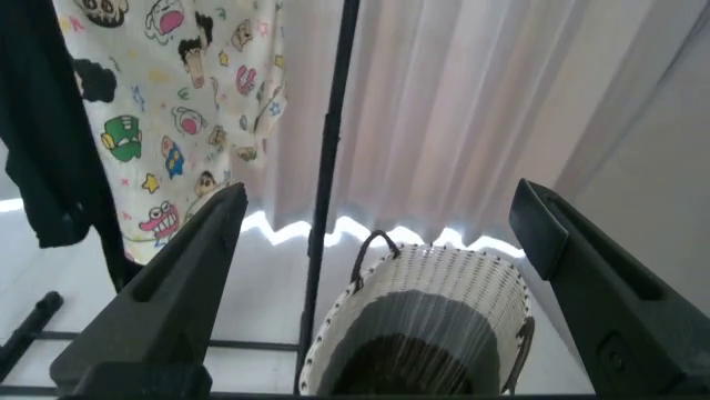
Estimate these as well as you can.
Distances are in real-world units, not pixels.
From point (x=498, y=113) to point (x=254, y=280) it is 102 cm.
The z-distance from the camera to point (x=498, y=113) is 122 cm.
The z-distance from the camera to point (x=621, y=72) is 110 cm.
The estimated distance from point (x=621, y=72) to point (x=286, y=205) is 123 cm.
The z-distance from the camera to point (x=292, y=151) is 132 cm.
